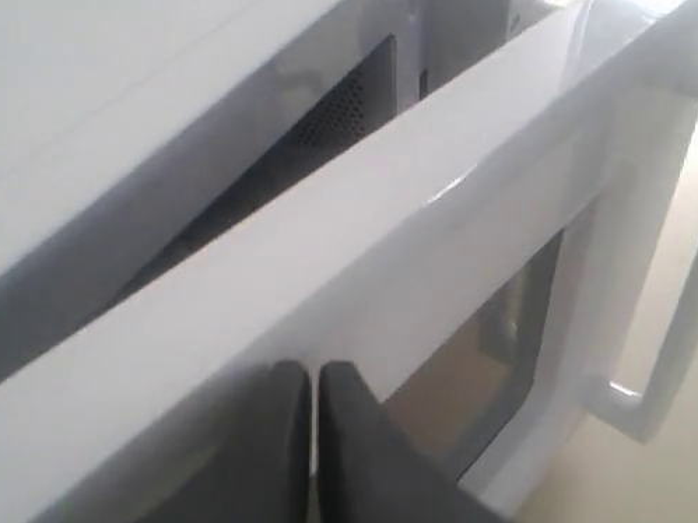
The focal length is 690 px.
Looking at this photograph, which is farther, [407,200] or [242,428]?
[407,200]

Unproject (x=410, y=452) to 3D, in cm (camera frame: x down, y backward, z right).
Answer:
(2.4, -8.6, 0.8)

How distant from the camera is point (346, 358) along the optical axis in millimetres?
139

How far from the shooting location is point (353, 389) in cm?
10.4

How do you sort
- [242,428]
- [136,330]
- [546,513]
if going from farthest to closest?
1. [546,513]
2. [136,330]
3. [242,428]

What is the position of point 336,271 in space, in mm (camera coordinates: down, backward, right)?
(2, -125, -2)

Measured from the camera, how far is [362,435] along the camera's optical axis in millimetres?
89

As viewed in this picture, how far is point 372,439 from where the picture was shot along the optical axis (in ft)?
0.29

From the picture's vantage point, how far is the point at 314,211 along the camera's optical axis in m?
0.14

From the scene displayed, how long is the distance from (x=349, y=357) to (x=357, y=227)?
0.089 feet

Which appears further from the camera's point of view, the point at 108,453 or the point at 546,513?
the point at 546,513

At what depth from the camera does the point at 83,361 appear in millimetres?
113

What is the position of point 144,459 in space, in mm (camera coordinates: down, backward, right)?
(31, -107, -32)

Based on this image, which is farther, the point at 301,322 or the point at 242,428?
the point at 301,322

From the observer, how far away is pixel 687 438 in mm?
372

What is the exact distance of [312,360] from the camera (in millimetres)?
129

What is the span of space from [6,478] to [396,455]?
0.06 meters

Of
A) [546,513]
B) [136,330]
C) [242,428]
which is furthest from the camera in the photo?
[546,513]

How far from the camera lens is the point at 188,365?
11.2 centimetres

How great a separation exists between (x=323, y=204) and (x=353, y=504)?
7.4 cm

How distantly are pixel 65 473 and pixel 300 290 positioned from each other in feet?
0.15
